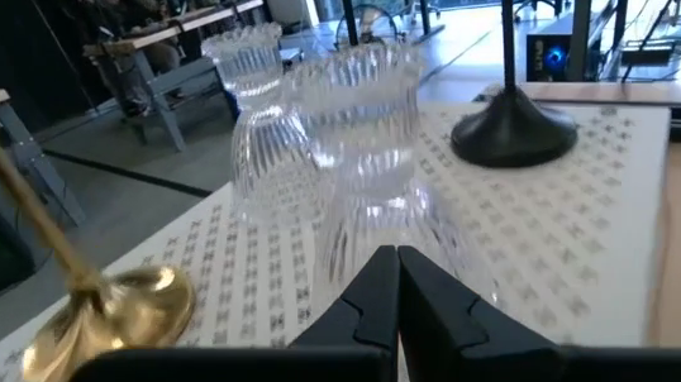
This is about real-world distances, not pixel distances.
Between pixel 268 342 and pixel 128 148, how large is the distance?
4.008 m

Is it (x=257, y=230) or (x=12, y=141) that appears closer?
(x=257, y=230)

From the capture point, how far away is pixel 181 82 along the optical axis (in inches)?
136.58

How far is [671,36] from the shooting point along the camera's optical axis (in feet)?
7.644

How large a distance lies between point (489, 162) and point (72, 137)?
4968 millimetres

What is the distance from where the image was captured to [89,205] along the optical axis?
2.855 m

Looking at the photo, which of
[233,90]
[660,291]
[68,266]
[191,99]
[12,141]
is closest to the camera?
[68,266]

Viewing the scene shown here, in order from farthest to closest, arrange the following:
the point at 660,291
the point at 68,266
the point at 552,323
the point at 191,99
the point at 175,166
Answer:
1. the point at 191,99
2. the point at 175,166
3. the point at 660,291
4. the point at 68,266
5. the point at 552,323

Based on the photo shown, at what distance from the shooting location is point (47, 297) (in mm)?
1986

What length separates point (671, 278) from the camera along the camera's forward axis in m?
0.315

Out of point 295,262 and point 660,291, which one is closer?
point 295,262

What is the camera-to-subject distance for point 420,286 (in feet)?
0.262

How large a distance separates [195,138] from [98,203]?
96.8cm

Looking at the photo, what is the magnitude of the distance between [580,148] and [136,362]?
0.234 m

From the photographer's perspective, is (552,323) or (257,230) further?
(257,230)

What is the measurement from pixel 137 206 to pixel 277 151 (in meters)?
2.755

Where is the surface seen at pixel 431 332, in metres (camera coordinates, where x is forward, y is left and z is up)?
(0.071, -0.016, -0.025)

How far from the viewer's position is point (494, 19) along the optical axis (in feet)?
13.481

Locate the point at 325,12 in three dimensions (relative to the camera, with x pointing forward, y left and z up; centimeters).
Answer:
(522.1, 18.0, 226.8)

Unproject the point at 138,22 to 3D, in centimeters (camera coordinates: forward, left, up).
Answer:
(344.6, 165.7, 138.9)

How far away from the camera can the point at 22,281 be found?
2160 millimetres

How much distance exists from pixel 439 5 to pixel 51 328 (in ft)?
16.608

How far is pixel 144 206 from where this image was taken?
8.669 ft
